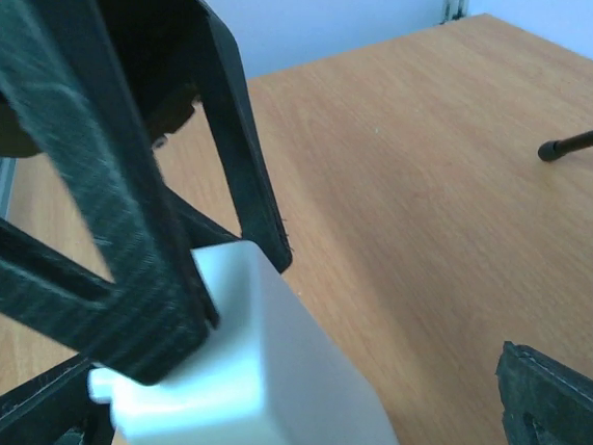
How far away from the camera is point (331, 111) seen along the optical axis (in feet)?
1.593

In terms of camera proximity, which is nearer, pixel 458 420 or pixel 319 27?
pixel 458 420

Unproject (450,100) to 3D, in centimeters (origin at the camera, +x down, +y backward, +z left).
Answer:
(-14.3, -47.3, -18.0)

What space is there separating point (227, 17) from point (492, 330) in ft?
1.686

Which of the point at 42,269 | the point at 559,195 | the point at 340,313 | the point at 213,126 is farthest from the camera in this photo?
the point at 559,195

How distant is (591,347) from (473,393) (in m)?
0.086

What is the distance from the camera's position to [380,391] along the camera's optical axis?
25.4 centimetres

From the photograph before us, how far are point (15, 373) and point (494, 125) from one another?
0.485 meters

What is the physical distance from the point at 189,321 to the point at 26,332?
0.331 meters

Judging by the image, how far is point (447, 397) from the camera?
9.72 inches

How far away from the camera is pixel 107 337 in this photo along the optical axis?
64 millimetres

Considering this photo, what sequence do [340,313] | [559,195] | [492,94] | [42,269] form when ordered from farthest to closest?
1. [492,94]
2. [559,195]
3. [340,313]
4. [42,269]

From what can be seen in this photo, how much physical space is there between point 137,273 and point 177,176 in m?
0.391

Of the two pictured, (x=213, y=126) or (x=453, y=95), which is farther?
(x=453, y=95)

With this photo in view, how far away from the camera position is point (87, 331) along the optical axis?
64mm

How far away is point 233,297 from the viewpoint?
0.259 ft

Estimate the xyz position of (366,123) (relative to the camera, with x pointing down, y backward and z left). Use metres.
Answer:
(-0.112, -0.460, -0.079)

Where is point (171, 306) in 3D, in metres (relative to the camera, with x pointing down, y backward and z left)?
(0.013, -0.062, 0.019)

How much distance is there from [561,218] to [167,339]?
360 mm

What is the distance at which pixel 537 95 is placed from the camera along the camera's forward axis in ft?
1.505

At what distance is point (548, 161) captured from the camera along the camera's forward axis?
379 mm

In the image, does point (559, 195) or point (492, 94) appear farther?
point (492, 94)

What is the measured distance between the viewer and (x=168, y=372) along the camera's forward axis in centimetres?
6.6
